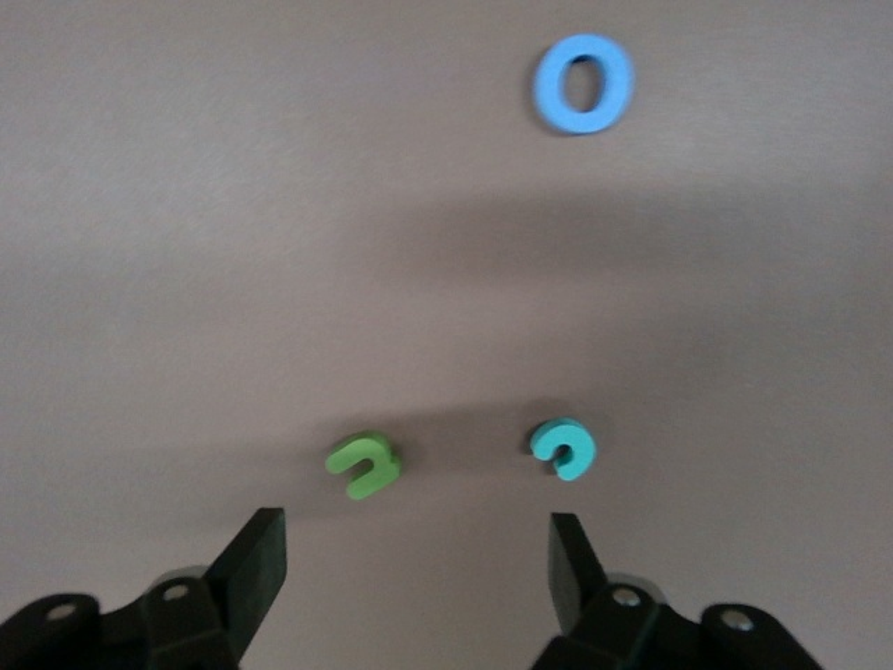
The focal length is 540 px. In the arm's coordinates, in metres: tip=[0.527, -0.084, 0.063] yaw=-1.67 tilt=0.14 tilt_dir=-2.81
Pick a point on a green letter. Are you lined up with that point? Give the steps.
Green letter: at (384, 471)
Where the gripper would land: (417, 454)
Error right in the image ~ -0.013 m
Error up in the image ~ -0.002 m
Image right, in the arm's axes = (cos(yaw), sin(yaw)) = (cos(-1.67), sin(-1.67)) = (-0.099, -0.995)
Image up, in the arm's axes = (-sin(yaw), cos(yaw)) = (0.995, -0.099)
Move = error right * image right + error up * image up = -0.013 * (-0.099, -0.995) + (-0.002) * (0.995, -0.099) = (-0.001, 0.013) m
Goal = tip + move = (0.527, -0.084) + (-0.001, 0.013) = (0.526, -0.071) m
Length of the move = sqrt((-0.001)**2 + 0.013**2) = 0.013 m
Lined up (within 0.02 m)? 0.013 < 0.02, so yes
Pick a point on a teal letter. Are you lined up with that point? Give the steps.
Teal letter: at (565, 451)
Where the gripper would land: (417, 454)
Error right in the image ~ 0.063 m
Error up in the image ~ -0.001 m
Image right, in the arm's axes = (cos(yaw), sin(yaw)) = (cos(-1.67), sin(-1.67)) = (-0.099, -0.995)
Image up, in the arm's axes = (-sin(yaw), cos(yaw)) = (0.995, -0.099)
Move = error right * image right + error up * image up = 0.063 * (-0.099, -0.995) + (-0.001) * (0.995, -0.099) = (-0.007, -0.063) m
Goal = tip + move = (0.527, -0.084) + (-0.007, -0.063) = (0.520, -0.147) m
Length of the move = sqrt((-0.007)**2 + (-0.063)**2) = 0.063 m
Lined up (within 0.02 m)? 0.063 >= 0.02, so no
